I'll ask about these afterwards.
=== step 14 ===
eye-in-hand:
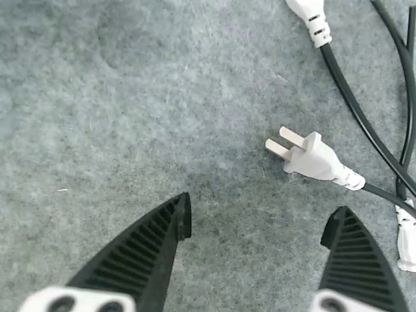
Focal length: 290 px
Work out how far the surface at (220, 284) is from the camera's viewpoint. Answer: roughly 15.0 cm
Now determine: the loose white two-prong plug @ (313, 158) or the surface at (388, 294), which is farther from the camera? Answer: the loose white two-prong plug @ (313, 158)
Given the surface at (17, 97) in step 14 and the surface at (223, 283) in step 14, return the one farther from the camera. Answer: the surface at (223, 283) in step 14
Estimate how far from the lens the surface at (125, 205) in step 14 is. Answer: roughly 14.0 cm
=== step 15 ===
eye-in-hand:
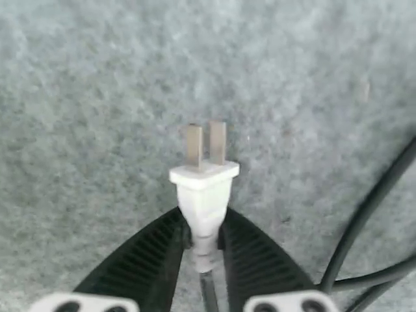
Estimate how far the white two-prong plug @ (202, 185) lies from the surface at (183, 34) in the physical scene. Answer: roughly 4.7 cm
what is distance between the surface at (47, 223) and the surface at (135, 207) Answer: roughly 3.5 cm
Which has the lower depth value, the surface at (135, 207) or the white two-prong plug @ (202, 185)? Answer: the white two-prong plug @ (202, 185)
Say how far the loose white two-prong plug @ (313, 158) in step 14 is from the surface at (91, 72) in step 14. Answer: roughly 11.0 cm
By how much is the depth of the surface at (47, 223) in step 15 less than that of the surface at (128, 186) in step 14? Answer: 2.2 cm
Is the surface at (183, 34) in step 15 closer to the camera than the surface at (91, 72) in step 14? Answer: yes
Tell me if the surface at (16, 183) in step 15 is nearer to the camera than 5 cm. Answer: no
